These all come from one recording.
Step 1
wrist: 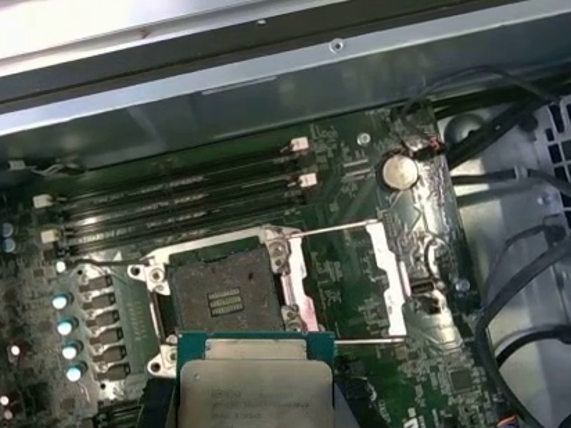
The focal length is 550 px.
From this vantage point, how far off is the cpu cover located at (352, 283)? 32.4 cm
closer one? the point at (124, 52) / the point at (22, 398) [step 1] the point at (124, 52)
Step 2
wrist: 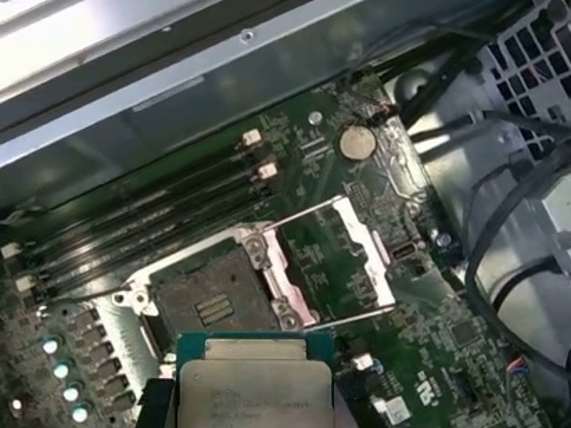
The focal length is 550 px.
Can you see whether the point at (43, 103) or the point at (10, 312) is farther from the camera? the point at (10, 312)
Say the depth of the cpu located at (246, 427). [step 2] 15.4 cm
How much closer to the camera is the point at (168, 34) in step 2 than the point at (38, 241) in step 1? 14.1 cm
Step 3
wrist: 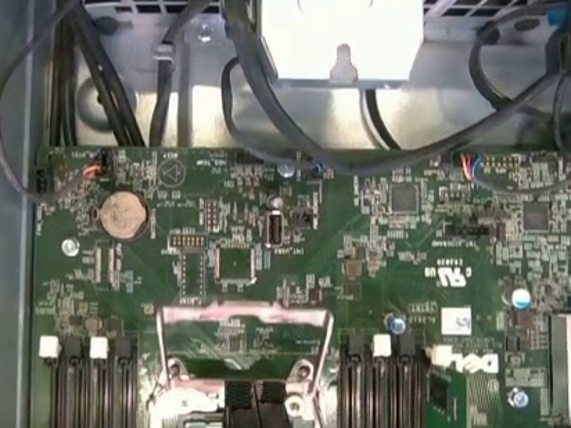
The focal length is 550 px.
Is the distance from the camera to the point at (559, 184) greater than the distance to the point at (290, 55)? yes
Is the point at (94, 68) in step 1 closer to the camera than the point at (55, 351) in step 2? yes
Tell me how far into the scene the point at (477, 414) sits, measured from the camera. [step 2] 32.4 cm
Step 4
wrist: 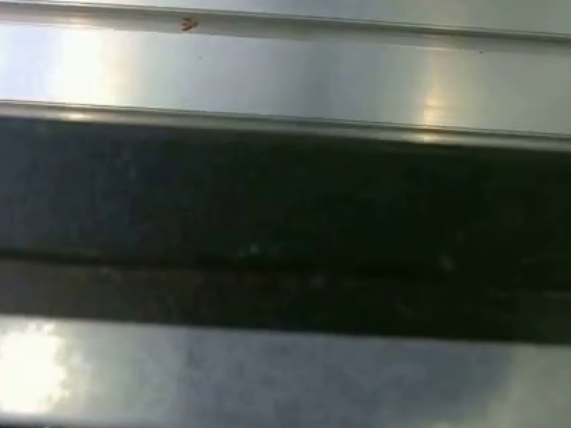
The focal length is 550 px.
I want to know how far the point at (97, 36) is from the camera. 20.7 cm
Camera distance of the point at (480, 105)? 22.3 cm
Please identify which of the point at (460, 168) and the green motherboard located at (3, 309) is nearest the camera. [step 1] the green motherboard located at (3, 309)
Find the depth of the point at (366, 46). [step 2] 28.6 cm
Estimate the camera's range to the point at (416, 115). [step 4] 22.1 cm
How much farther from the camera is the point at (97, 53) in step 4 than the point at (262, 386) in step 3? 4.8 cm
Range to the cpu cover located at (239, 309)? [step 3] 24.0 cm
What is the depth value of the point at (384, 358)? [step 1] 32.4 cm
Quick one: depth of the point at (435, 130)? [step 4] 22.1 cm
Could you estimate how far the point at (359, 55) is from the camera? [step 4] 21.9 cm
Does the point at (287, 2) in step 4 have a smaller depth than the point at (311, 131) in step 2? yes
